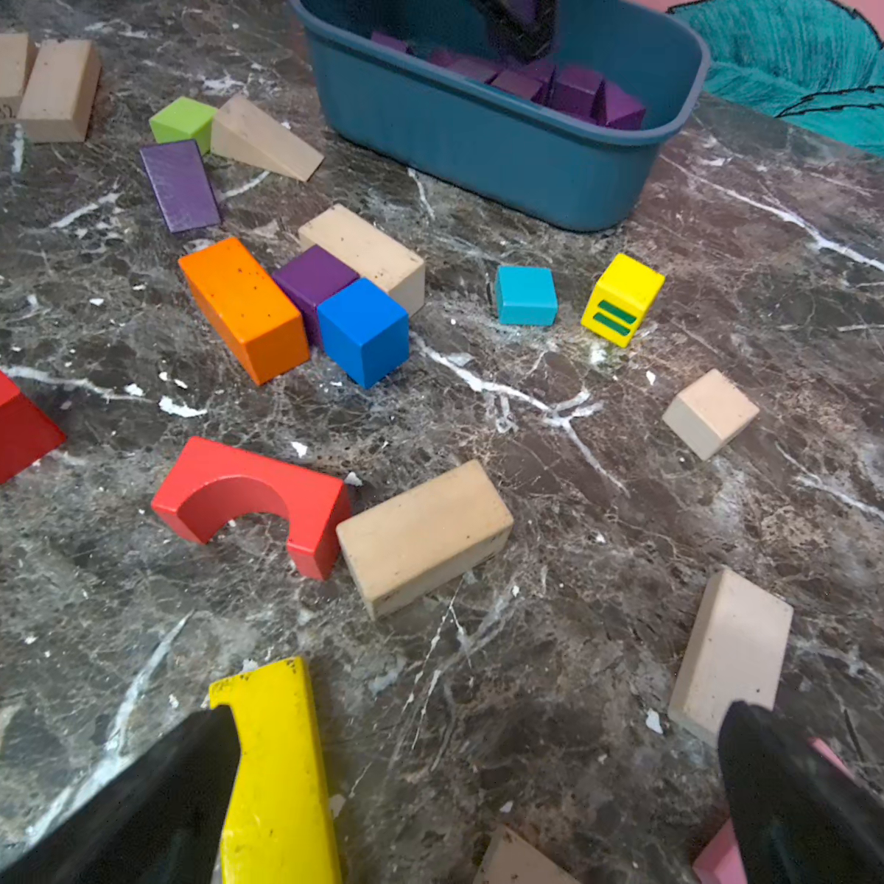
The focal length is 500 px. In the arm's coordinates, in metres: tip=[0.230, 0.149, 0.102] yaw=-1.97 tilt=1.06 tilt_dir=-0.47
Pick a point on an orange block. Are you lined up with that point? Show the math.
Orange block: pixel (243, 302)
Spot straight below the gripper: (439, 771)
Error right in the image ~ -0.098 m
Error up in the image ~ 0.165 m
Image right, in the arm's axes = (cos(yaw), sin(yaw)) = (cos(-1.97), sin(-1.97)) = (-0.389, -0.921)
Image up, in the arm's axes = (-sin(yaw), cos(yaw)) = (0.921, -0.389)
Move = error right * image right + error up * image up = -0.098 * (-0.389, -0.921) + 0.165 * (0.921, -0.389) = (0.190, 0.026) m
Target = tip + move = (0.230, 0.149) + (0.190, 0.026) = (0.420, 0.175) m
Length of the move = sqrt(0.190**2 + 0.026**2) = 0.192 m
Lined up (within 0.02 m)? 0.192 >= 0.02, so no
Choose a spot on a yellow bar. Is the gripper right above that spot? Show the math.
Yellow bar: pixel (278, 836)
Spot straight below the gripper: (439, 771)
Error right in the image ~ -0.047 m
Error up in the image ~ -0.017 m
Image right, in the arm's axes = (cos(yaw), sin(yaw)) = (cos(-1.97), sin(-1.97)) = (-0.389, -0.921)
Image up, in the arm's axes = (-sin(yaw), cos(yaw)) = (0.921, -0.389)
Move = error right * image right + error up * image up = -0.047 * (-0.389, -0.921) + (-0.017) * (0.921, -0.389) = (0.003, 0.050) m
Target = tip + move = (0.230, 0.149) + (0.003, 0.050) = (0.233, 0.199) m
Length of the move = sqrt(0.003**2 + 0.050**2) = 0.050 m
Lined up (within 0.02 m)? 0.050 >= 0.02, so no
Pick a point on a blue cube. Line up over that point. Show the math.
Blue cube: pixel (361, 317)
Spot straight below the gripper: (439, 771)
Error right in the image ~ -0.045 m
Error up in the image ~ 0.162 m
Image right, in the arm's axes = (cos(yaw), sin(yaw)) = (cos(-1.97), sin(-1.97)) = (-0.389, -0.921)
Image up, in the arm's axes = (-sin(yaw), cos(yaw)) = (0.921, -0.389)
Move = error right * image right + error up * image up = -0.045 * (-0.389, -0.921) + 0.162 * (0.921, -0.389) = (0.167, -0.022) m
Target = tip + move = (0.230, 0.149) + (0.167, -0.022) = (0.397, 0.127) m
Length of the move = sqrt(0.167**2 + (-0.022)**2) = 0.168 m
Already lined up (within 0.02 m)? 0.168 >= 0.02, so no
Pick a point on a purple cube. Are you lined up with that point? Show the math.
Purple cube: pixel (317, 274)
Spot straight below the gripper: (439, 771)
Error right in the image ~ -0.069 m
Error up in the image ~ 0.186 m
Image right, in the arm's axes = (cos(yaw), sin(yaw)) = (cos(-1.97), sin(-1.97)) = (-0.389, -0.921)
Image up, in the arm's axes = (-sin(yaw), cos(yaw)) = (0.921, -0.389)
Move = error right * image right + error up * image up = -0.069 * (-0.389, -0.921) + 0.186 * (0.921, -0.389) = (0.198, -0.009) m
Target = tip + move = (0.230, 0.149) + (0.198, -0.009) = (0.428, 0.140) m
Length of the move = sqrt(0.198**2 + (-0.009)**2) = 0.198 m
Lined up (within 0.02 m)? 0.198 >= 0.02, so no
